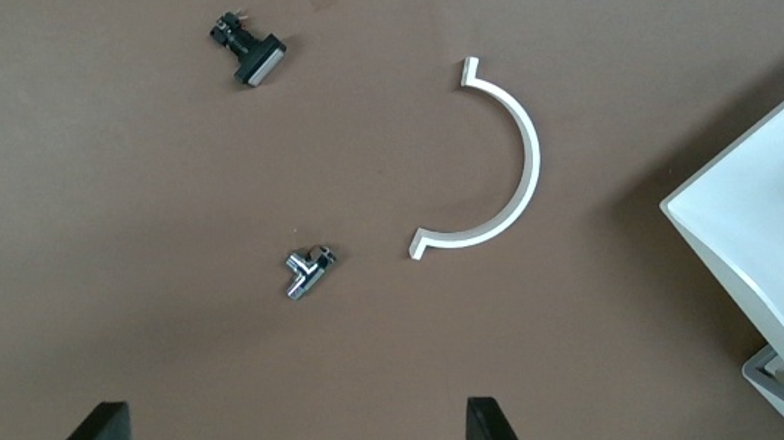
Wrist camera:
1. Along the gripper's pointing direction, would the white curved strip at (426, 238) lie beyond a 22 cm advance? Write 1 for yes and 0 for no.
1
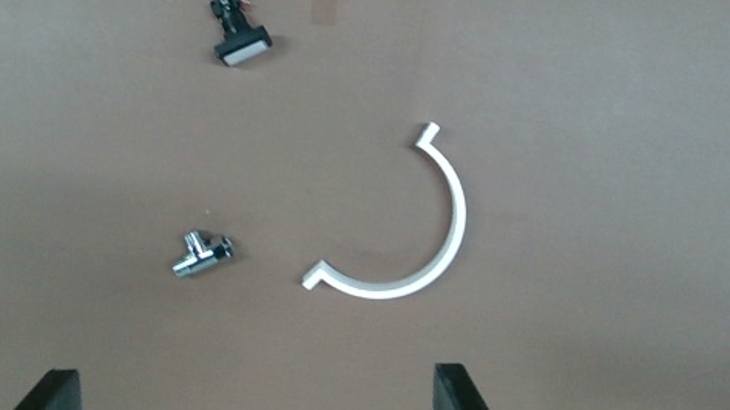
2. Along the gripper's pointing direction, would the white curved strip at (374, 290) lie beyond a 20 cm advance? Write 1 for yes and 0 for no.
1
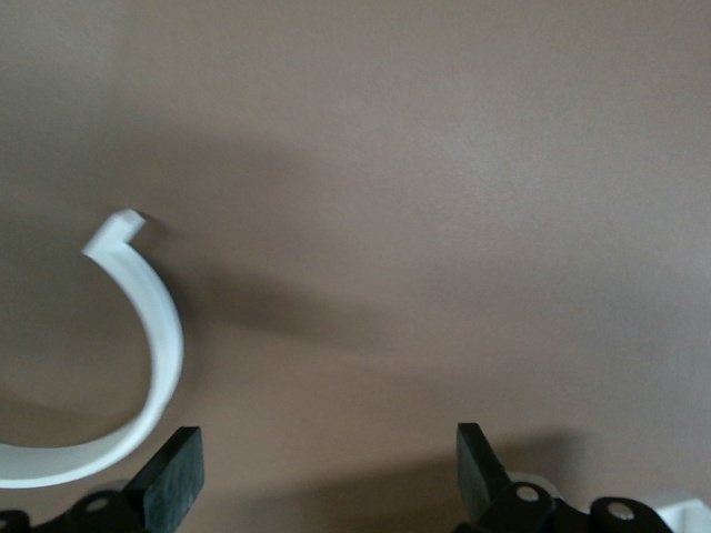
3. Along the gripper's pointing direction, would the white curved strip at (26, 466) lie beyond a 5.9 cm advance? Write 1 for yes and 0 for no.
1
